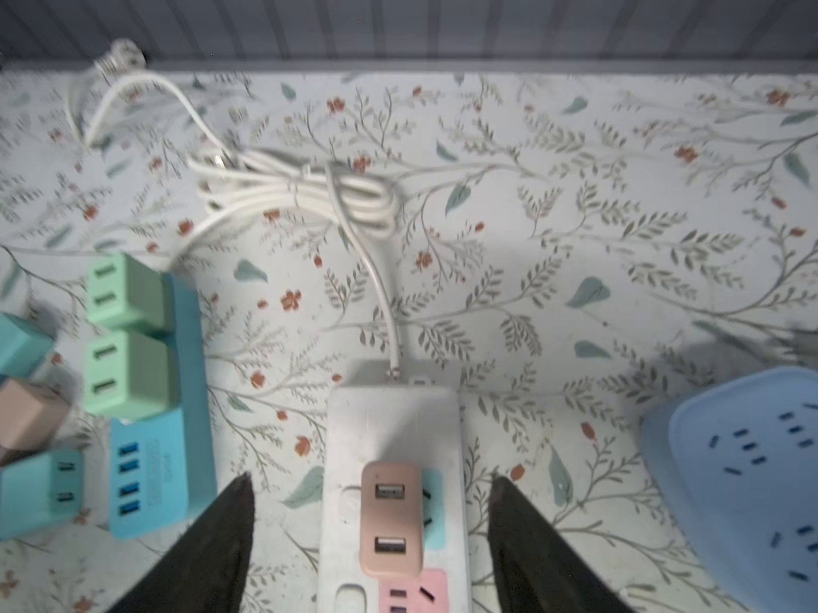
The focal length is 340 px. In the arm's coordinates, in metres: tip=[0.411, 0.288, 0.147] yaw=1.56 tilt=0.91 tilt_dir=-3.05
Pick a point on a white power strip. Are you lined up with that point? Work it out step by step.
White power strip: at (387, 422)
Spot straight below the gripper: (386, 485)
Error right in the picture ≈ -0.002 m
Error up in the picture ≈ 0.029 m
Picture right, in the arm's axes = (cos(yaw), sin(yaw)) = (cos(1.56), sin(1.56)) = (0.011, 1.000)
Picture up, in the arm's axes = (-sin(yaw), cos(yaw)) = (-1.000, 0.011)
Move = error right · picture right + error up · picture up = -0.002 · (0.011, 1.000) + 0.029 · (-1.000, 0.011) = (-0.029, -0.002) m
Goal = tip + move = (0.411, 0.288) + (-0.029, -0.002) = (0.382, 0.286) m
Distance to move = √((-0.029)² + (-0.002)²) = 0.029 m
Lined up (within 0.02 m)? 0.029 ≥ 0.02, so no
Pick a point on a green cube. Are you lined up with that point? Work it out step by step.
Green cube: at (129, 367)
Spot straight below the gripper: (386, 485)
Error right in the picture ≈ -0.138 m
Error up in the picture ≈ 0.055 m
Picture right, in the arm's axes = (cos(yaw), sin(yaw)) = (cos(1.56), sin(1.56)) = (0.011, 1.000)
Picture up, in the arm's axes = (-sin(yaw), cos(yaw)) = (-1.000, 0.011)
Move = error right · picture right + error up · picture up = -0.138 · (0.011, 1.000) + 0.055 · (-1.000, 0.011) = (-0.057, -0.137) m
Goal = tip + move = (0.411, 0.288) + (-0.057, -0.137) = (0.354, 0.151) m
Distance to move = √((-0.057)² + (-0.137)²) = 0.148 m
Lined up (within 0.02 m)? 0.148 ≥ 0.02, so no
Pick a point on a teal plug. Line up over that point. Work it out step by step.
Teal plug: at (6, 352)
Spot straight below the gripper: (386, 485)
Error right in the picture ≈ -0.286 m
Error up in the picture ≈ 0.083 m
Picture right, in the arm's axes = (cos(yaw), sin(yaw)) = (cos(1.56), sin(1.56)) = (0.011, 1.000)
Picture up, in the arm's axes = (-sin(yaw), cos(yaw)) = (-1.000, 0.011)
Move = error right · picture right + error up · picture up = -0.286 · (0.011, 1.000) + 0.083 · (-1.000, 0.011) = (-0.086, -0.285) m
Goal = tip + move = (0.411, 0.288) + (-0.086, -0.285) = (0.325, 0.003) m
Distance to move = √((-0.086)² + (-0.285)²) = 0.298 m
Already lined up (within 0.02 m)? 0.298 ≥ 0.02, so no
